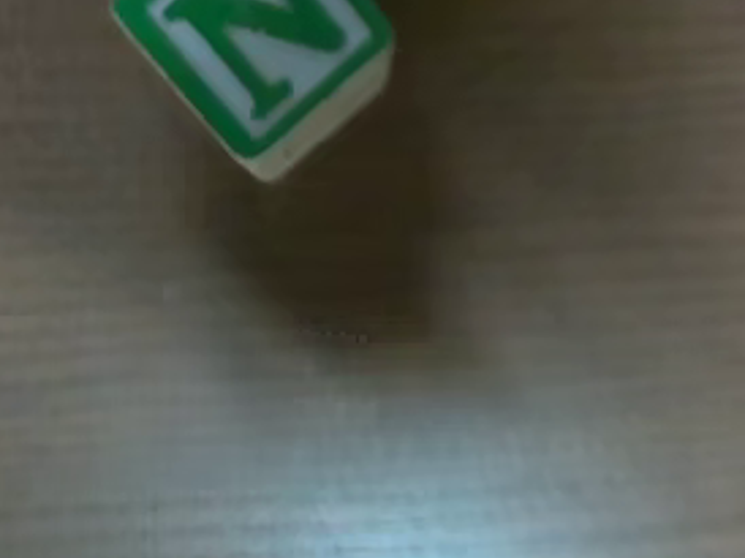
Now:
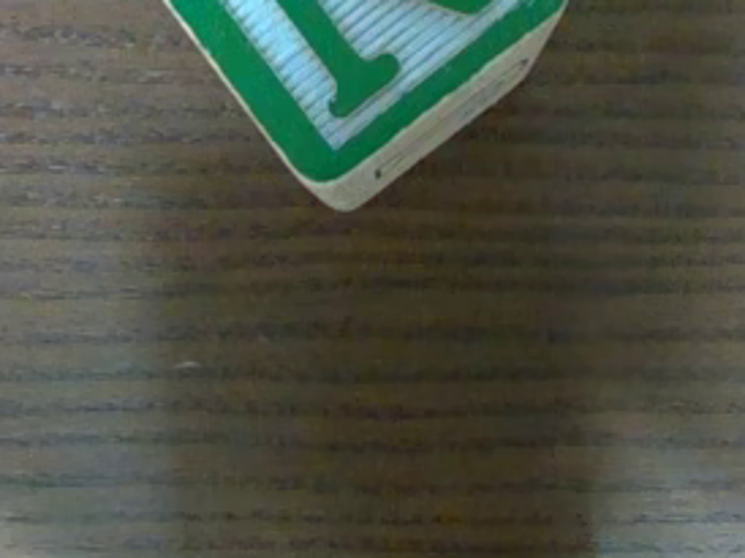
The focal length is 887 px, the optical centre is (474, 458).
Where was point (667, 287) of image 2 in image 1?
[496, 222]
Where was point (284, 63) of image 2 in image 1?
[220, 87]
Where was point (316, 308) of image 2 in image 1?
[253, 251]
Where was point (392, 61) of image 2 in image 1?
[288, 83]
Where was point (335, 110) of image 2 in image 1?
[255, 114]
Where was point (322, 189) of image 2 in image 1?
[250, 164]
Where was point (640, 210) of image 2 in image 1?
[472, 171]
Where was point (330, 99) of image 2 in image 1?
[251, 108]
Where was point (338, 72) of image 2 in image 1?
[254, 91]
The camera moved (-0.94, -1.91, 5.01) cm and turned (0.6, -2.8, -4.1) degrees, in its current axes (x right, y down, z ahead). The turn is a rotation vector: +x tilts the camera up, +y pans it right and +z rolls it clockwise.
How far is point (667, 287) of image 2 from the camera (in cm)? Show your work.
In image 1: (496, 222)
Lens distortion: small
With the camera's turn undone = (496, 222) rotated by (-0.6, 2.8, 4.1) degrees = (556, 235)
Shift in x = 556 - 667 = -111 px
Pixels from centre = 556 - 474 = 82 px
Depth = (focal length * move right - pixels from centre * move ahead) / shift = (887 * (-0.94) - 82 * 5.01) / (-111) = (-833.78 - 410.82) / (-111) = -1244.6 / (-111) = 11.2 cm
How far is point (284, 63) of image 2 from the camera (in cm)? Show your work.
In image 1: (220, 87)
Lens distortion: small
With the camera's turn undone = (220, 87) rotated by (-0.6, 2.8, 4.1) degrees = (293, 87)
Shift in y = 87 - 63 = 24 px
Pixels from centre = 87 - 458 = -371 px
Depth = (focal length * move down - pixels from centre * move ahead) / shift = (887 * (-1.91) - (-371) * 5.01) / 24 = (-1694.17 - (-1858.71)) / 24 = 164.54 / 24 = 6.9 cm
